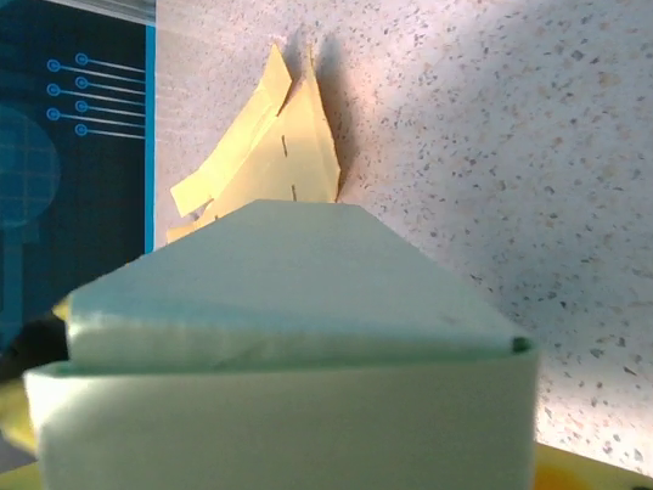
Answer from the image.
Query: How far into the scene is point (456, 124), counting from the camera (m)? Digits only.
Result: 0.236
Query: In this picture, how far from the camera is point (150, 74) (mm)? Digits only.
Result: 777
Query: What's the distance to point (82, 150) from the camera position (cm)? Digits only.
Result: 72.4
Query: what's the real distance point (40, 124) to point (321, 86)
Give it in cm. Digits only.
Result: 55.8
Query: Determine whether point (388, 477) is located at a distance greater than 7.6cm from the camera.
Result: No
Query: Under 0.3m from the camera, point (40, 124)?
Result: No
